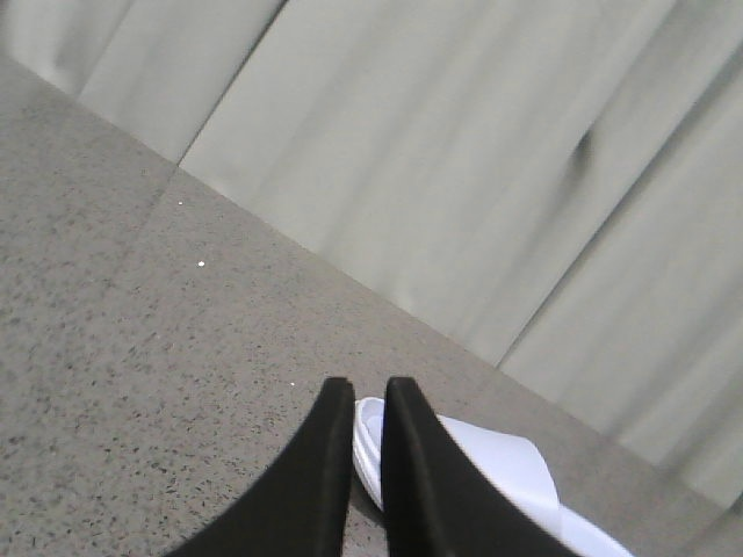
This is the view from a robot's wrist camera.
**Where do I need to move, side to side and up and down, to be pointing at the slipper at pixel (509, 461)?**
84 millimetres right, then 161 millimetres down.

**fingertips to the slipper at pixel (509, 461), forward component along the gripper's axis only?**
177 millimetres.

